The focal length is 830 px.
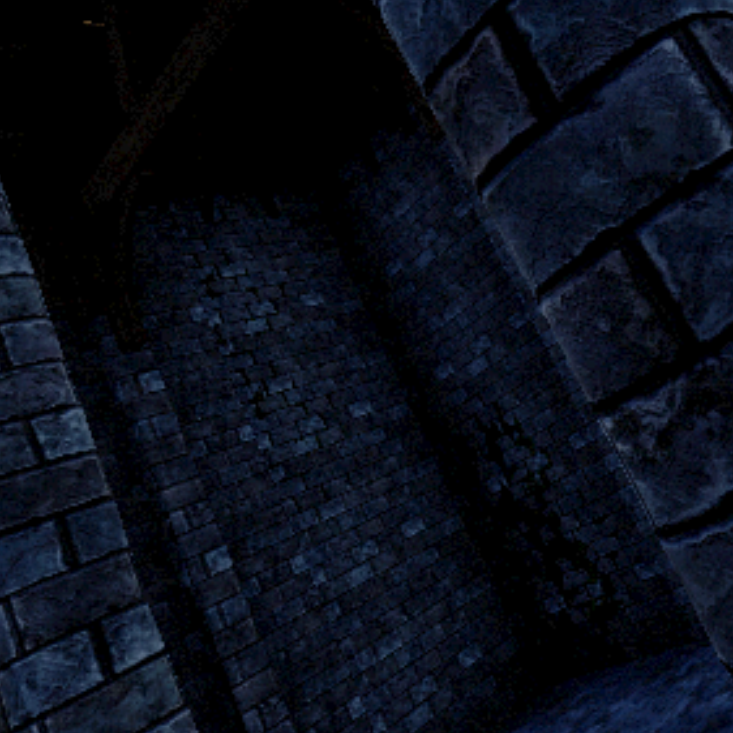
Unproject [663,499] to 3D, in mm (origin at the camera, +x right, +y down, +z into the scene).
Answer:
(439, 190, 1213)

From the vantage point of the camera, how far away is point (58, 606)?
11.0ft

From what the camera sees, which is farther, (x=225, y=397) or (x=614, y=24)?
(x=225, y=397)

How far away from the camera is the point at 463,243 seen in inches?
404

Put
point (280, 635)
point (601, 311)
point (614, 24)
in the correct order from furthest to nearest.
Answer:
point (280, 635)
point (601, 311)
point (614, 24)

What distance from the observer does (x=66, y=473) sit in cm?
354

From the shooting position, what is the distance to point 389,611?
9866 mm

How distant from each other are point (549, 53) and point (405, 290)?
10022 mm

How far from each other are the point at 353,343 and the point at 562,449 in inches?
121

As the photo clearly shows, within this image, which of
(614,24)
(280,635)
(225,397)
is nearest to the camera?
(614,24)

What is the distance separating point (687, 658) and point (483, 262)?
480 cm

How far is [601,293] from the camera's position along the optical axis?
47.6 inches

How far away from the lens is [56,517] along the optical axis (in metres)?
3.46

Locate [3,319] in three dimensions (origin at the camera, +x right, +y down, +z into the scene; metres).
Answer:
(-1.42, -0.23, 3.66)

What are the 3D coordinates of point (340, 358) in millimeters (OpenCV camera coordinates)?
(-257, -168, 10938)

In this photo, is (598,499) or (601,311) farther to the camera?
(598,499)

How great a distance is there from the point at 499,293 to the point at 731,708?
498 cm

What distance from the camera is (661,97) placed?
107 cm

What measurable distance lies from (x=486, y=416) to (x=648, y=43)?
9.63 metres

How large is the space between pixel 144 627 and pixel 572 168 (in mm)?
2827

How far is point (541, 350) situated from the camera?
9.72m

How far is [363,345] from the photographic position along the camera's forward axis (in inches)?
442

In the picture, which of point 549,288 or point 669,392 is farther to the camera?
point 549,288
